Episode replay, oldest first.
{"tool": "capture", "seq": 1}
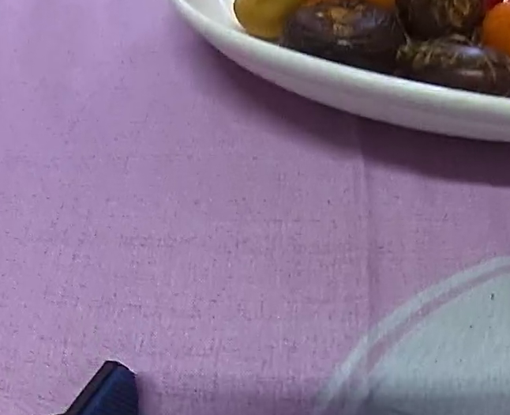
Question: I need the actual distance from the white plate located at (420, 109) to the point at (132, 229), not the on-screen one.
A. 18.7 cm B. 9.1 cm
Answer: B.

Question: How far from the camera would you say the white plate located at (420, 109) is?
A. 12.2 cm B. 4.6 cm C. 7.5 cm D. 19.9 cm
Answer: A.

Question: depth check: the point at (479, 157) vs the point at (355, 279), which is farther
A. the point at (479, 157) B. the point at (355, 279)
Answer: A.

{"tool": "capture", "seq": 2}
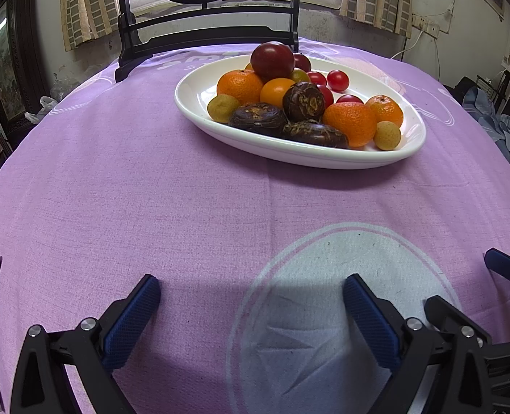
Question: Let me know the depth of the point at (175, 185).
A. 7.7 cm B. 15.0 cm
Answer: B.

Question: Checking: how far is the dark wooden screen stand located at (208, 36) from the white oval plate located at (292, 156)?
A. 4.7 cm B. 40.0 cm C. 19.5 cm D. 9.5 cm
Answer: B.

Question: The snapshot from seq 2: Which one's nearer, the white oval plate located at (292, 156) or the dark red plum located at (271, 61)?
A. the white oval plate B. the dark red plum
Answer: A.

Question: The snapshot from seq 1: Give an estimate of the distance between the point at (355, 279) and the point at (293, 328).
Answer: 2.2 cm

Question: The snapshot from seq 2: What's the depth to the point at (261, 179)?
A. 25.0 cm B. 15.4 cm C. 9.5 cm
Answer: B.

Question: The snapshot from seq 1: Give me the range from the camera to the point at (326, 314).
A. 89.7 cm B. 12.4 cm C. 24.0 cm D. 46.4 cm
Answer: B.

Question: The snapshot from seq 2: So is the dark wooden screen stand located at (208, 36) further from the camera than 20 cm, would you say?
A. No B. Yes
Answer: B.

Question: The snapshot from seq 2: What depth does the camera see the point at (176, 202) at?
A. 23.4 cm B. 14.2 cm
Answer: B.

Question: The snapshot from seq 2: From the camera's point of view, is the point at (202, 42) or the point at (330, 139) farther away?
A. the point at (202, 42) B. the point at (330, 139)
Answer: A.

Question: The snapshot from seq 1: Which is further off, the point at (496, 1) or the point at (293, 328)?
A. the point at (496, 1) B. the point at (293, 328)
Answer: A.

